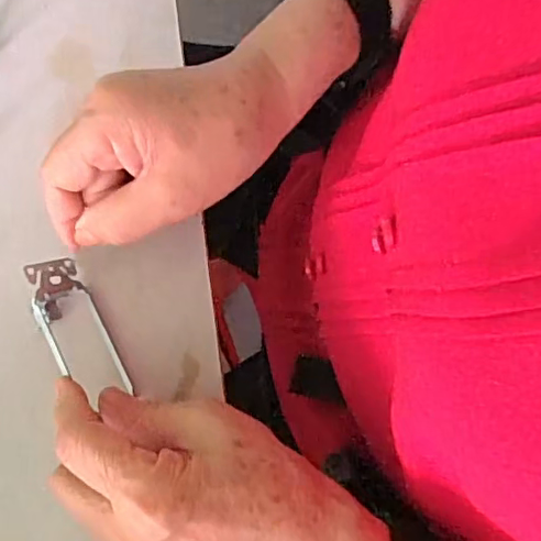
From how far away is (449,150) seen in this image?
22.9 centimetres

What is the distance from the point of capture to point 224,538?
0.852 feet

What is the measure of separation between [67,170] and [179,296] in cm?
10.2

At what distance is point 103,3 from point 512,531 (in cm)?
35.4

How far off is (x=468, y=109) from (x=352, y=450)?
200 mm

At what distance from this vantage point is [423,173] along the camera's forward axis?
0.24 m

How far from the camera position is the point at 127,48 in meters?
0.38

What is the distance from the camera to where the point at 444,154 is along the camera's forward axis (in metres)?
0.23

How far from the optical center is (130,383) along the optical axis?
330 mm

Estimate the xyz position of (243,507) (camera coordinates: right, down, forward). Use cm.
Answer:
(-1.4, 10.0, 26.2)

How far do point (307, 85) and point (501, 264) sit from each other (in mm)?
138

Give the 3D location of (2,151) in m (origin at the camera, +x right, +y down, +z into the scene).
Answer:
(-0.163, -0.073, 0.348)

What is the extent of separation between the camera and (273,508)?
26.7cm

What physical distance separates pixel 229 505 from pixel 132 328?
0.394 ft

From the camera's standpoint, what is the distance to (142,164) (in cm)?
28.3

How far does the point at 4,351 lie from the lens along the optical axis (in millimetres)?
326

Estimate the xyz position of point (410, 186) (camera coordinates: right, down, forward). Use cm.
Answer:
(4.9, -3.1, 24.5)
